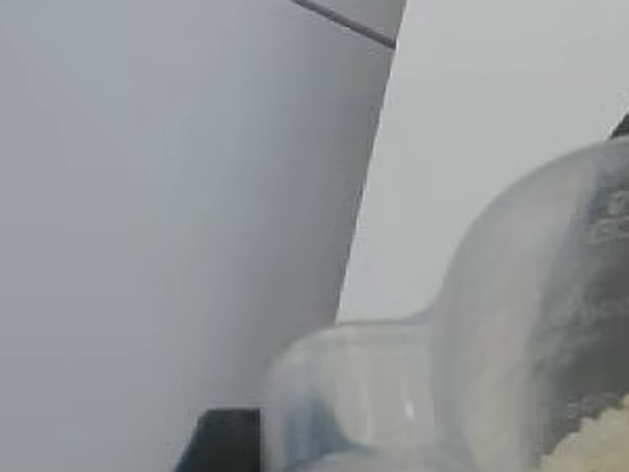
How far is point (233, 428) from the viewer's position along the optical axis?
0.113 m

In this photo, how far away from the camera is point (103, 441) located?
1.748 ft

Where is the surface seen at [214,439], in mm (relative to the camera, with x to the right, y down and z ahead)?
(-10, 21, 110)

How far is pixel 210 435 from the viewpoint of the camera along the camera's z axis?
0.362ft

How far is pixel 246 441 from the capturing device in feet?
0.358

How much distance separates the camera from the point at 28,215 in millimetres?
479

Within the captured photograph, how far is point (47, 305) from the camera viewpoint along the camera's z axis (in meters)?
0.497

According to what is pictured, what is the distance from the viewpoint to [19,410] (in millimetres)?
504

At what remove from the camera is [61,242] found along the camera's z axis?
492 millimetres

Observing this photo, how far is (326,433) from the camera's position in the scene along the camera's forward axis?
0.111 metres
